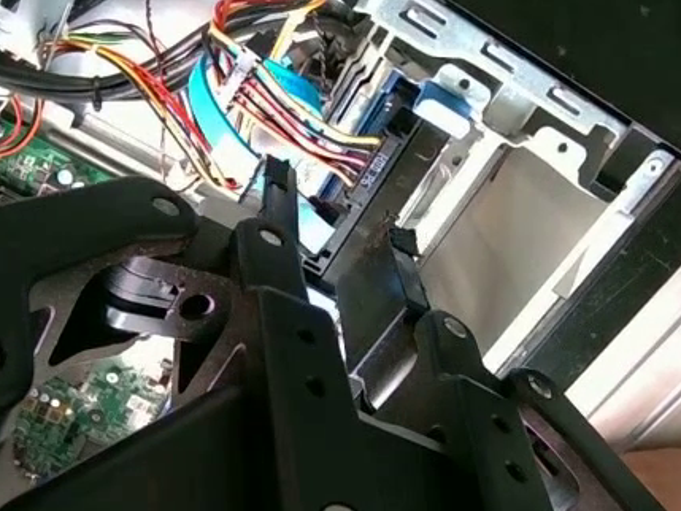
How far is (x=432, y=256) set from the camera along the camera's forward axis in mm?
367

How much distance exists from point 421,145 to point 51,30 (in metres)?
0.178

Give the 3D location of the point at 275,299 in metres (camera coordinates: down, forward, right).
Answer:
(0.007, 0.095, -0.010)

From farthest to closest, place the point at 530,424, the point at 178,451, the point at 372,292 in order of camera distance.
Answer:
the point at 372,292 > the point at 530,424 > the point at 178,451

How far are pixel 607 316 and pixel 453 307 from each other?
11.3 cm

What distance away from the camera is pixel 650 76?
16.9 centimetres

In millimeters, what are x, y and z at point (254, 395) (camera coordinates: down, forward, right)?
(18, 81, -11)

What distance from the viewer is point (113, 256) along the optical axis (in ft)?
0.300

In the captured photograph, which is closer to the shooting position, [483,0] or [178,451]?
[178,451]

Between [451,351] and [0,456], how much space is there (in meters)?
0.080

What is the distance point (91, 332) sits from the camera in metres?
0.102

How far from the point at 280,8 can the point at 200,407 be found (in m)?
0.161

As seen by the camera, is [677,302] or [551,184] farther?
[677,302]

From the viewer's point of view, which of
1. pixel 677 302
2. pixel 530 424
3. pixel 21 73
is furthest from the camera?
pixel 677 302

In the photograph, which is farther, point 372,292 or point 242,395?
point 372,292

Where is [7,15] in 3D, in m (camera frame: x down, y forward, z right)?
(-0.103, 0.260, -0.143)

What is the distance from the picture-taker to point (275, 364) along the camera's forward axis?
0.267 ft

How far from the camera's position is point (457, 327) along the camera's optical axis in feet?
0.421

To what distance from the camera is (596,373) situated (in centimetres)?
41.6

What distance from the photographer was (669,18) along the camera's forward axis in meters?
0.164

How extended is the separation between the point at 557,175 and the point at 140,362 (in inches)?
10.45

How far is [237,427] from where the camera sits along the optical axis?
0.079 m

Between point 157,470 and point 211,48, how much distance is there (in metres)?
0.140
